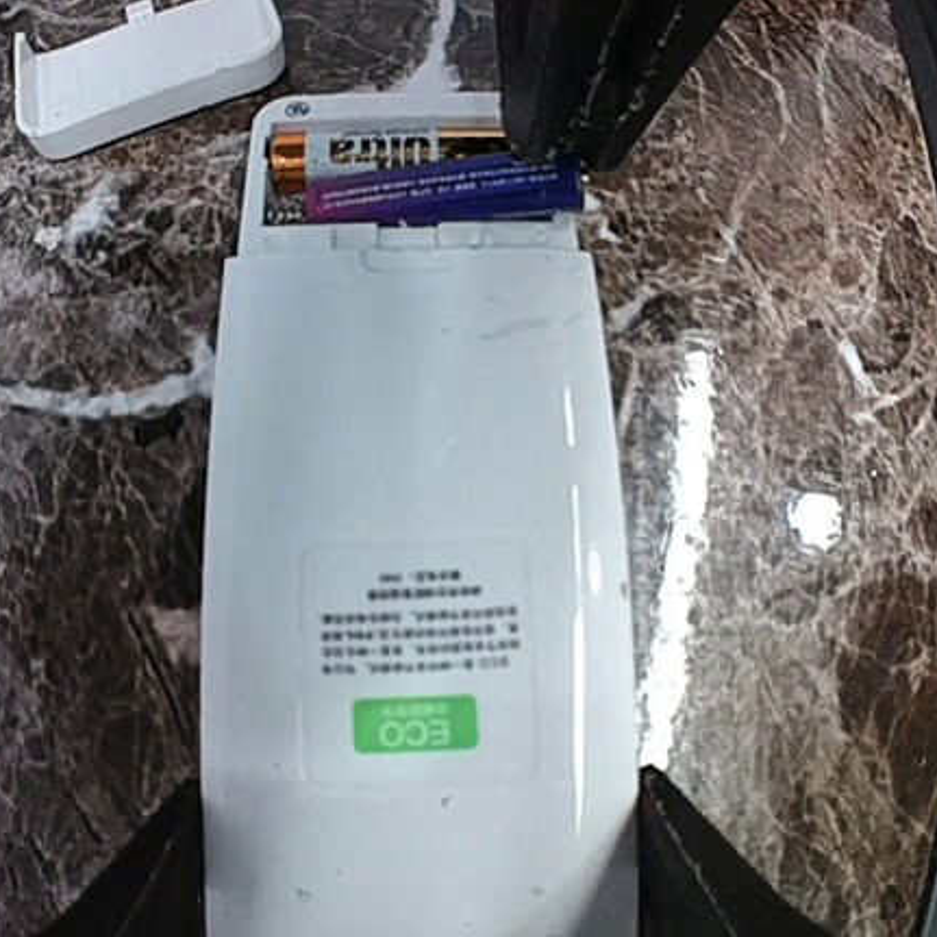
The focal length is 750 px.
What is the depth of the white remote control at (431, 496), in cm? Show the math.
Real size ≈ 5.3 cm
Opposite edges: (207, 496), (620, 496)
Size in the image = 620 - 207 = 413 px
Distance = focal length · real size / size in the image = 750 · 5.3 / 413 = 9.6 cm
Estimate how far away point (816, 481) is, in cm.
10.9
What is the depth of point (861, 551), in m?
0.105
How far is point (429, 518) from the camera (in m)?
0.091
